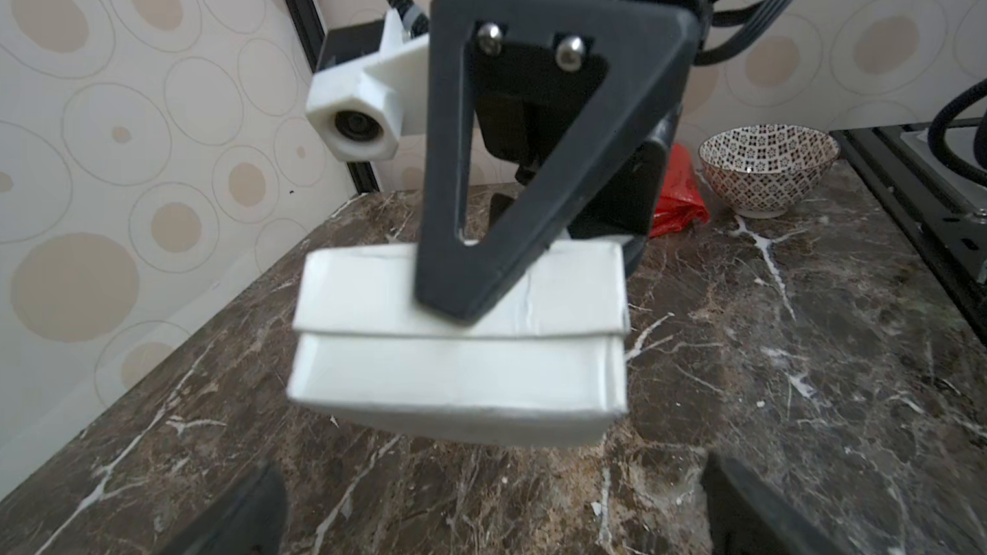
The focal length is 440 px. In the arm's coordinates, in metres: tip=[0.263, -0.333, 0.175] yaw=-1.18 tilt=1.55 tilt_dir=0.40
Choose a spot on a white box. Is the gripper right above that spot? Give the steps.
White box: at (454, 387)
Where the gripper would land: (493, 480)
Error right in the image ≈ -0.003 m
Error up in the image ≈ 0.008 m
Image right, in the arm's axes = (cos(yaw), sin(yaw)) = (cos(-1.18), sin(-1.18)) = (0.381, -0.925)
Image up, in the arm's axes = (-sin(yaw), cos(yaw)) = (0.925, 0.381)
Move = error right × image right + error up × image up = -0.003 × (0.381, -0.925) + 0.008 × (0.925, 0.381) = (0.006, 0.006) m
New position = tip + move = (0.263, -0.333) + (0.006, 0.006) = (0.269, -0.327) m
Length of the move = √(0.006² + 0.006²) = 0.008 m
Lined up (within 0.02 m)? 0.008 < 0.02, so yes
